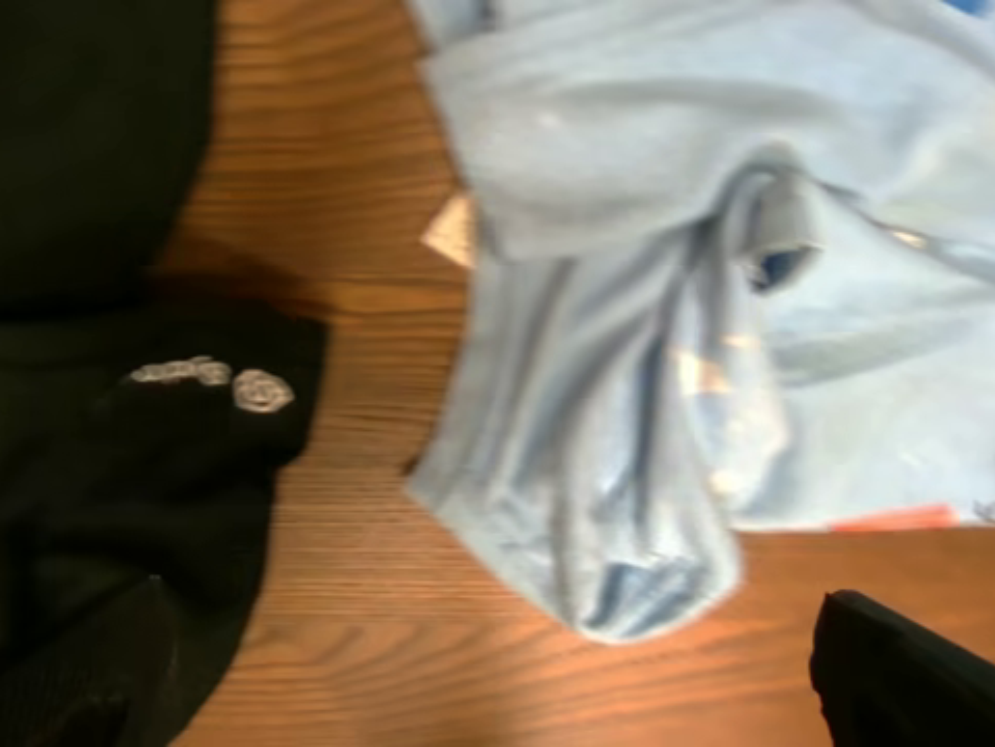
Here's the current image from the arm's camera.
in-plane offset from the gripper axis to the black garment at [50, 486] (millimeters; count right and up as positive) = [-166, -75]
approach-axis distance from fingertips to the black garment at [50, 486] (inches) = 5.3
